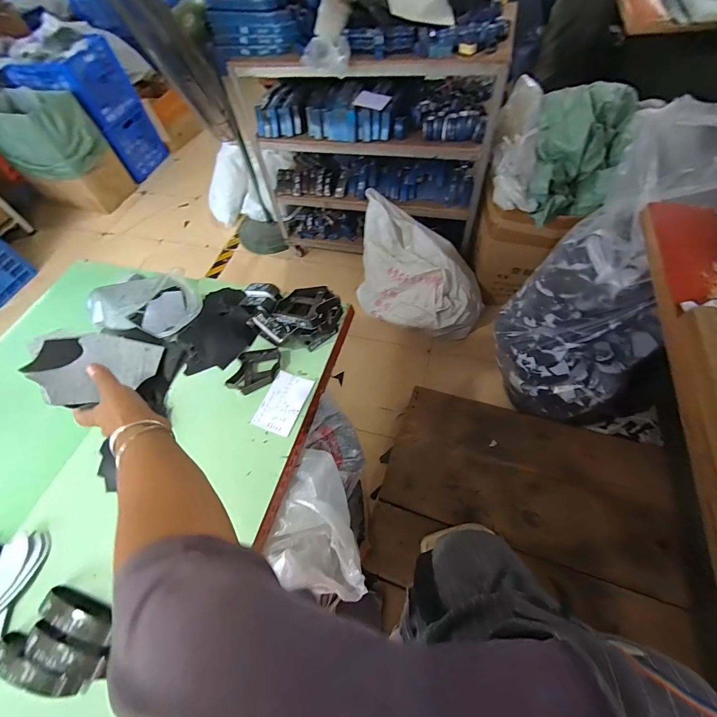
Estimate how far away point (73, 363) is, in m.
0.460
